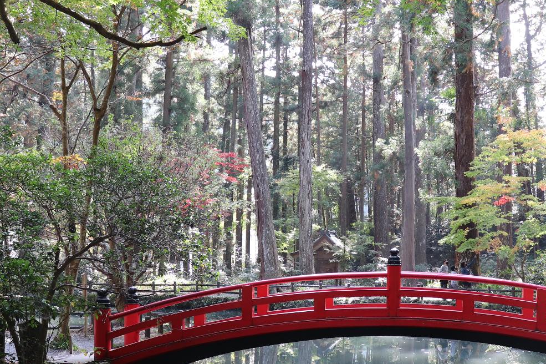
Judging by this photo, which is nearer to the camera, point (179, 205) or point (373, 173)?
point (179, 205)

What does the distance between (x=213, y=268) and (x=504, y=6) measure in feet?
37.8

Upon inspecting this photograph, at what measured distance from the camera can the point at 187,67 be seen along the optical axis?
72.1 ft

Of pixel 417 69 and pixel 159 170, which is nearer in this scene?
pixel 159 170

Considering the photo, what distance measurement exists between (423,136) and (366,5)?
2062cm

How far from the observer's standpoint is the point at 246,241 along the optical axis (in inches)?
1133

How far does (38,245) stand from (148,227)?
1403 millimetres

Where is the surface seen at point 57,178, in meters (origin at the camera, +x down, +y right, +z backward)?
(-0.02, -2.78, -8.67)

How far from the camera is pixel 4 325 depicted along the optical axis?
26.1ft

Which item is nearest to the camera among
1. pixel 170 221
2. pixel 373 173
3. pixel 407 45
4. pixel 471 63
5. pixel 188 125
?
pixel 170 221

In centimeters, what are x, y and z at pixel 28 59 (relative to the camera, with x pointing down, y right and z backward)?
(-293, -584, -1637)

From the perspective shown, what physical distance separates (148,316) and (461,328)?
5515 mm

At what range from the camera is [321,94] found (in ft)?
98.7

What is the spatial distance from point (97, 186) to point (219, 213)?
6.81 m

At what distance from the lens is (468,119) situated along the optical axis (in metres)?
14.3

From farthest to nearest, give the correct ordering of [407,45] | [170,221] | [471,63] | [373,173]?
[373,173] → [407,45] → [471,63] → [170,221]

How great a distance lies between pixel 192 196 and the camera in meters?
14.4

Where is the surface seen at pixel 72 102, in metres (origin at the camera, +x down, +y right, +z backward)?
(-2.56, -6.47, -21.93)

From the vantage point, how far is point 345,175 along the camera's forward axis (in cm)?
2597

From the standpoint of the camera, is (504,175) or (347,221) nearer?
(504,175)

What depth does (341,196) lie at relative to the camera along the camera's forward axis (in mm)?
29442

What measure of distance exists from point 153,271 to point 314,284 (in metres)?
4.05

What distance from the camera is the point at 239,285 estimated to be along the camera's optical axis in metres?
8.50
